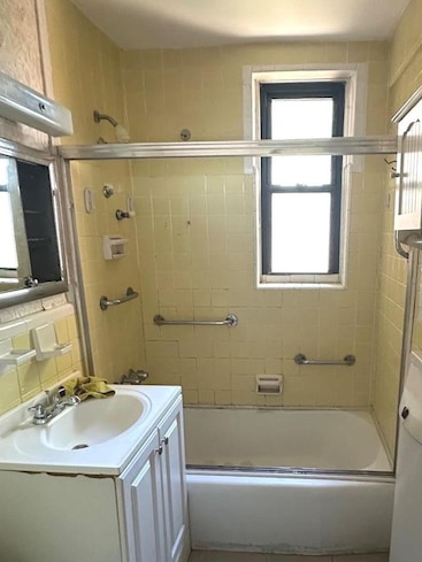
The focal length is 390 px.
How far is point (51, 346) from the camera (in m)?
1.544
